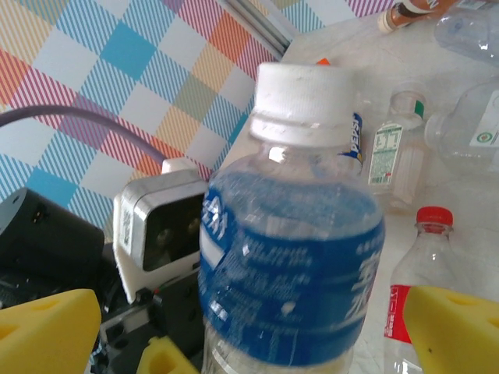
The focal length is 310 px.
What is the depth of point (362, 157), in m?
0.429
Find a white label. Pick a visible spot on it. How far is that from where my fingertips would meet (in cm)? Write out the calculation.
Where the fingertips would meet: at (250, 303), depth ≈ 9.3 cm
White label: at (387, 139), depth ≈ 34.3 cm
Forward = object depth − fingertip depth = 34.3 − 9.3 = 25.0 cm
Right of the fingertips ≈ 15.8 cm
Down from the fingertips ≈ -8.9 cm
Total distance = √(forward² + right² + down²) = √(25.0² + 15.8² + (-8.9)²) = 30.9 cm
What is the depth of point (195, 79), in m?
0.732
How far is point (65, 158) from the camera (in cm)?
63.5
